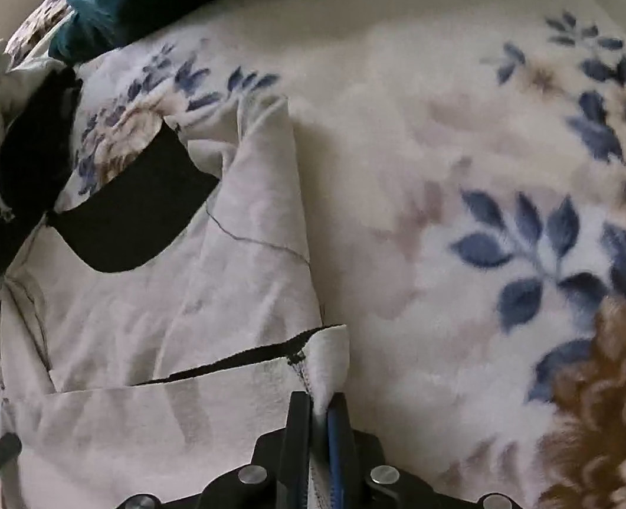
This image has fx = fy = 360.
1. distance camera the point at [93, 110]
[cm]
31.6
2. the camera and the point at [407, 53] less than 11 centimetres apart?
no
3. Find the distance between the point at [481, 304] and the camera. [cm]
15.9
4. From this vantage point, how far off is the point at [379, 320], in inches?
6.8
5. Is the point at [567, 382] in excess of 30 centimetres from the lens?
no
